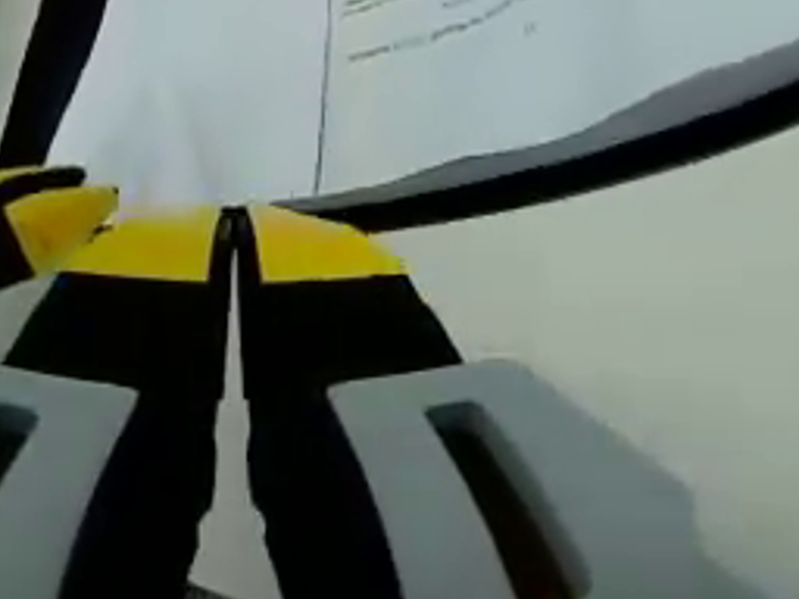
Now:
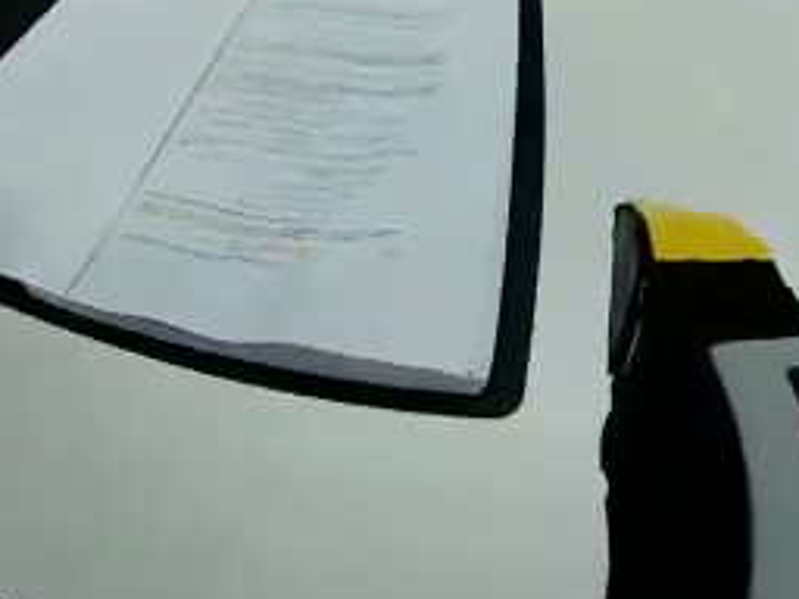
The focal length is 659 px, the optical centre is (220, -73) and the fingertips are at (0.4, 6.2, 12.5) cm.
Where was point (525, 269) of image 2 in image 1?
out of view
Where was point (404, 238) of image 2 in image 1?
out of view
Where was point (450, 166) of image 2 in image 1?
out of view
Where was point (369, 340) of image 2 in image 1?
[775, 15]
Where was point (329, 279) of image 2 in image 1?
out of view
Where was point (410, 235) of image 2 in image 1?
out of view
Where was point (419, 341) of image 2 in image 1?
out of view
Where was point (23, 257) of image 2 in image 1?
[242, 172]
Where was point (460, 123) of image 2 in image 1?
out of view
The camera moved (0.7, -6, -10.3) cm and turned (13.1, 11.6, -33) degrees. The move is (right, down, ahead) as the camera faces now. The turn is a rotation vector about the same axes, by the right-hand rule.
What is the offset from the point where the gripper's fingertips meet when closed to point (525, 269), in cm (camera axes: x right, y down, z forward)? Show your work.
Match in image 1: out of view, so can't triangulate
Depth ≈ 22.9 cm
Right of the camera ≈ 12.9 cm
Down from the camera ≈ 14.4 cm
From the fingertips = (right, down, depth) − fingertips = (12.9, 14.4, 22.9) − (0.4, 6.2, 12.5) = (12.5, 8.2, 10.4) cm
If I closed now, would that point be between the fingertips? no
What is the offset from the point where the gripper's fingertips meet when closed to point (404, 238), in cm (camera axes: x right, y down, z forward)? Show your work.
Match in image 1: out of view, so can't triangulate
Depth ≈ 25.3 cm
Right of the camera ≈ 7.9 cm
Down from the camera ≈ 13.4 cm
From the fingertips = (right, down, depth) − fingertips = (7.9, 13.4, 25.3) − (0.4, 6.2, 12.5) = (7.5, 7.2, 12.8) cm
If I closed now, would that point be between the fingertips? no
